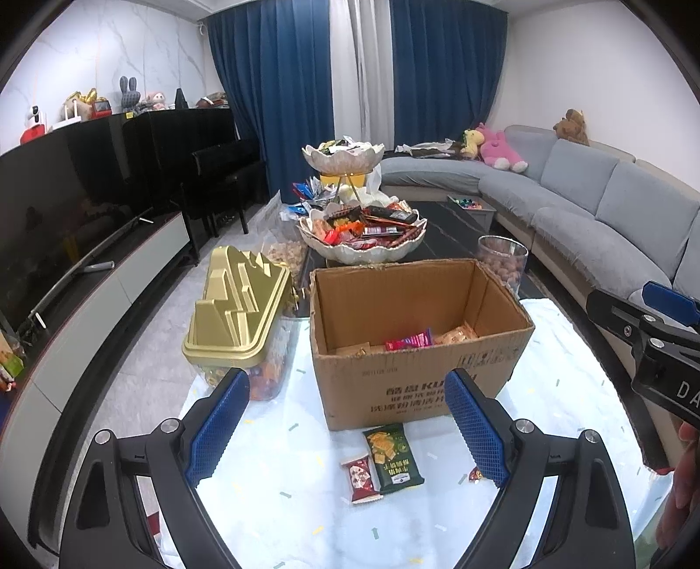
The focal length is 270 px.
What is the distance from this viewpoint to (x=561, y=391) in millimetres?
311

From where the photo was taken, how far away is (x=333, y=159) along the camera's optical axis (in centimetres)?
51.4

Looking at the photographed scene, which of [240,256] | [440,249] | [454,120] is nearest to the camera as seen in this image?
[240,256]

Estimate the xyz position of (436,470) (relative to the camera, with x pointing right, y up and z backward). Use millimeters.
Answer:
(107, -207, -261)

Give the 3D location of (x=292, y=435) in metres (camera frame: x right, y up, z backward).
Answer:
(-0.070, -0.180, -0.313)

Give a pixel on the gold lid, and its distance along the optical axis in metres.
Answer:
[238, 307], 0.325 metres

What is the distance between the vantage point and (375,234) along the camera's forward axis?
0.52m

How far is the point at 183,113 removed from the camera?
134.5cm

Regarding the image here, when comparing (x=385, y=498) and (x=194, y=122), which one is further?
(x=194, y=122)

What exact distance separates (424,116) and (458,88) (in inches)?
20.01

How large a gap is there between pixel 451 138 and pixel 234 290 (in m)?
2.76

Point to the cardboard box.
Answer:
(420,345)

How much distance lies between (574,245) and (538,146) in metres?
1.48

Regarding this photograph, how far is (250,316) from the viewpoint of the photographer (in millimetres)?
324

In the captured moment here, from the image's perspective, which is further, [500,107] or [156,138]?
[500,107]

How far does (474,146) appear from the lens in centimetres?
203.9

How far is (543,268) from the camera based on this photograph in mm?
1215

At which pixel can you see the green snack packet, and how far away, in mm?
(392,453), 276 mm

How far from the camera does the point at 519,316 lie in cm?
26.2

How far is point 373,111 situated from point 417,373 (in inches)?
103.93
